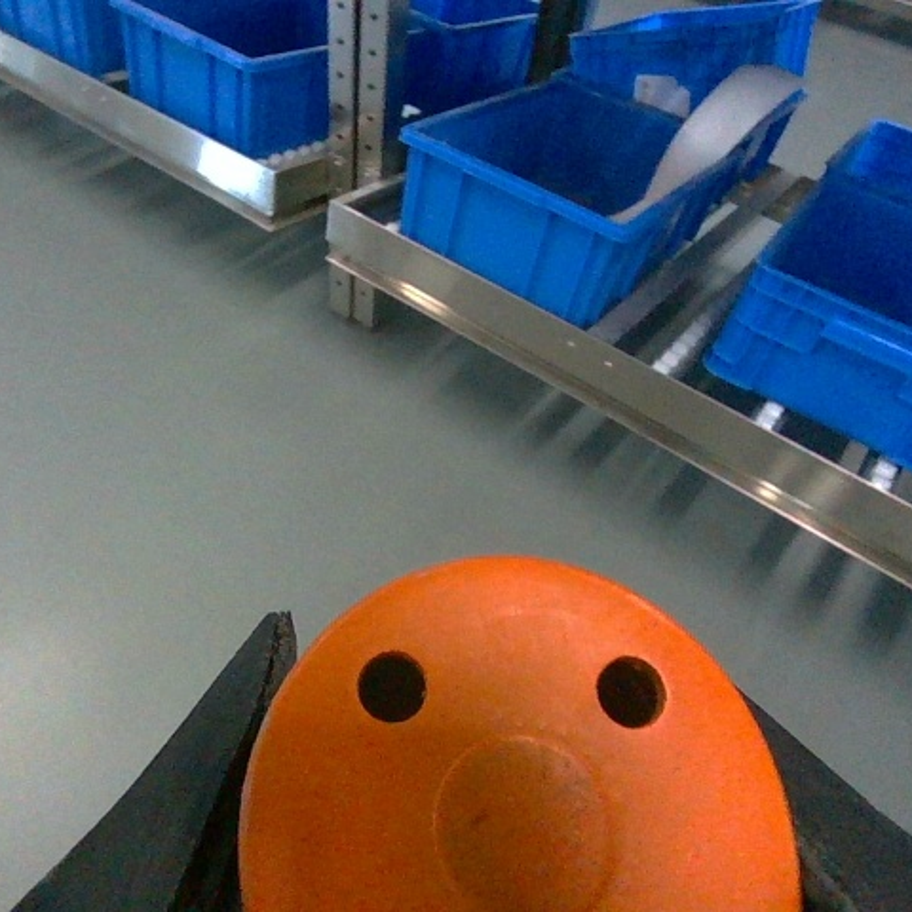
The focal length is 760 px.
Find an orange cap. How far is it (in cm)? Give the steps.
Pixel: (506, 736)
Edges: (261, 735), (760, 735)
Span in the image = 760 − 261 = 499 px
True span ≈ 4.5 cm
Depth = focal length × true span ÷ span in the image = 760 × 4.5 ÷ 499 = 6.9 cm
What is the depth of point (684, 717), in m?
0.067
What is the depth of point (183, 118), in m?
1.373
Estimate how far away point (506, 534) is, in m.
1.257
